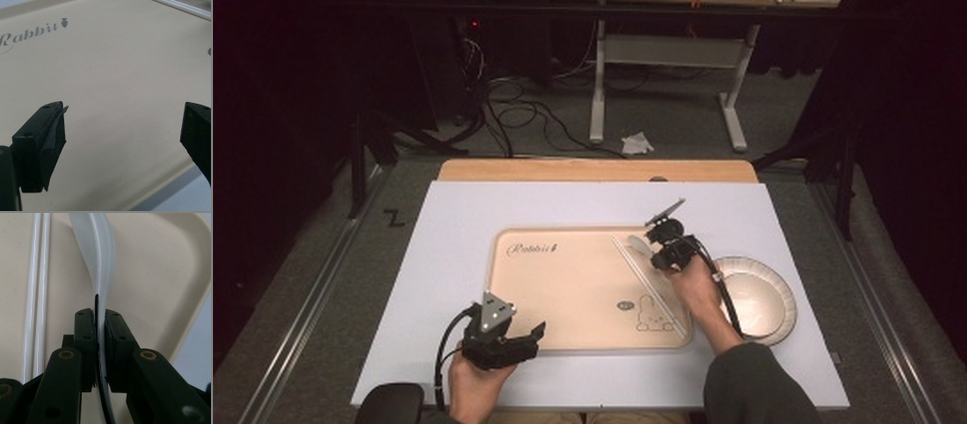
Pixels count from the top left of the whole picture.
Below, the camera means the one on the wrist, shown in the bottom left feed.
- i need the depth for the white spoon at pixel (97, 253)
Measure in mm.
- 99 mm from the camera.
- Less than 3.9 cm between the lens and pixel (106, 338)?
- no
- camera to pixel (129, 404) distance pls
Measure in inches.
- Its depth is about 3 in.
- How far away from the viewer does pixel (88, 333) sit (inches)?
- About 3 in.
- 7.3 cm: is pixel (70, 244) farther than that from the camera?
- yes
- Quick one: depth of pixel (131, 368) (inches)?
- Approximately 3 in.
